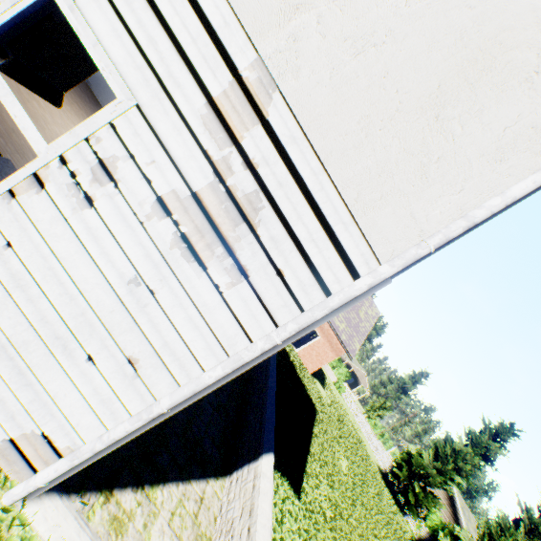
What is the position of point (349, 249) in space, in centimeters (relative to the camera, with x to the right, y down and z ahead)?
(61, -15, 233)

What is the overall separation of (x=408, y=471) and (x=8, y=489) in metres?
31.5

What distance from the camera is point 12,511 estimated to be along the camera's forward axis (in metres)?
2.43

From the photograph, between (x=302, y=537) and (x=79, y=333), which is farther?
(x=302, y=537)

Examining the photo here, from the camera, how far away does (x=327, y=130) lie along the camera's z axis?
2.28m

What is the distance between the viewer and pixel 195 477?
14.9ft

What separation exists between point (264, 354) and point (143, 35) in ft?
8.12

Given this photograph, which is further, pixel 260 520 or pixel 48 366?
pixel 260 520

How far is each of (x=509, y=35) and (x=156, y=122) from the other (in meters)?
2.62

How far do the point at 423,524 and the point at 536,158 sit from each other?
32.4m

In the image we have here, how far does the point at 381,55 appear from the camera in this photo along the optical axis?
2234mm

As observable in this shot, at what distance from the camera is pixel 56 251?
240cm

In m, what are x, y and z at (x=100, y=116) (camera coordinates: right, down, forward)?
(-1.23, -1.12, 2.32)

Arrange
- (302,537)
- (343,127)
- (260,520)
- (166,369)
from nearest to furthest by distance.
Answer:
1. (343,127)
2. (166,369)
3. (260,520)
4. (302,537)

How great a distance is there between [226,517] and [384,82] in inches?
221

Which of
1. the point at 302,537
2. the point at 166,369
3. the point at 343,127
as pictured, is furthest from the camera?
the point at 302,537

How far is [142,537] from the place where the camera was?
10.6 feet

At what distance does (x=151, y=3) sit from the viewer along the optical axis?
2.26 meters

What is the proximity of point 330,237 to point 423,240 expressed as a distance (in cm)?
68

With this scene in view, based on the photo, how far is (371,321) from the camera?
25941 millimetres

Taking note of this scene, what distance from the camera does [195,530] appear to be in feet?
13.0

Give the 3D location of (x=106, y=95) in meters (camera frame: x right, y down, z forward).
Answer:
(-6.19, -6.63, 12.14)

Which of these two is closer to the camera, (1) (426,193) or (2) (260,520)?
(1) (426,193)
